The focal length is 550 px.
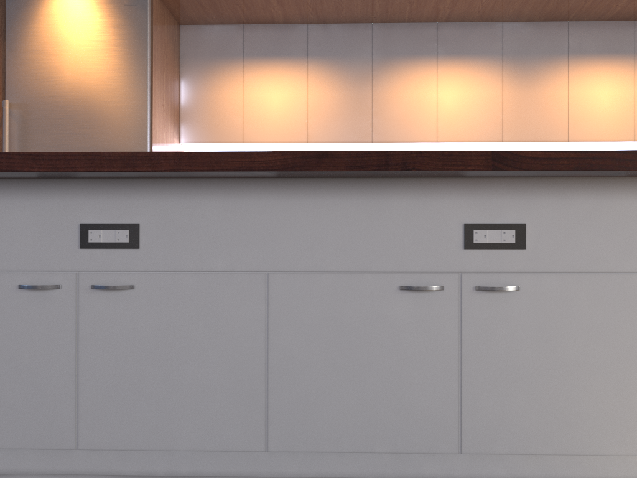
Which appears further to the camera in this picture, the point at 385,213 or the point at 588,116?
the point at 588,116

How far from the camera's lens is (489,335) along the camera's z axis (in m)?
1.46

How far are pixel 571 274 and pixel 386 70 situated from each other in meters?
3.04

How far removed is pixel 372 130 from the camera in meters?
4.13

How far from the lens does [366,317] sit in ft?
4.83

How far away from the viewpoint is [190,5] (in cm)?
386

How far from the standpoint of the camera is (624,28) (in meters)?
4.09

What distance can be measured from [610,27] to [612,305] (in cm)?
344

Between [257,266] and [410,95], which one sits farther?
[410,95]

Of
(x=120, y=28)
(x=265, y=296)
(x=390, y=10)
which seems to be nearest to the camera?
(x=265, y=296)

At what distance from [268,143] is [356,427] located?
9.99ft

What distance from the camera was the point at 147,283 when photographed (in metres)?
1.49

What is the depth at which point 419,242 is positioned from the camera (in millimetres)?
1469

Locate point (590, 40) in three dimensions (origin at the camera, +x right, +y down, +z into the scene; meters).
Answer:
(1.84, -1.57, 4.09)

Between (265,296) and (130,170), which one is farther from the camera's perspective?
(265,296)

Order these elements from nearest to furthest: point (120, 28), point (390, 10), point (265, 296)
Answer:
point (265, 296) → point (120, 28) → point (390, 10)

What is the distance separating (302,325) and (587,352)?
0.76 metres

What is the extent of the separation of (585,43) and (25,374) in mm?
4169

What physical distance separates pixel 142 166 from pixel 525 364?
3.65ft

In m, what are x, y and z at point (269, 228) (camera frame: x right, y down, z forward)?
(-0.20, -0.06, 1.48)

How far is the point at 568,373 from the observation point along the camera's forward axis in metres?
1.46

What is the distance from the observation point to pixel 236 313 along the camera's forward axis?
148 centimetres

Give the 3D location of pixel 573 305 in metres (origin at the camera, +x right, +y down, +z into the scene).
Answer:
(0.61, 0.15, 1.46)
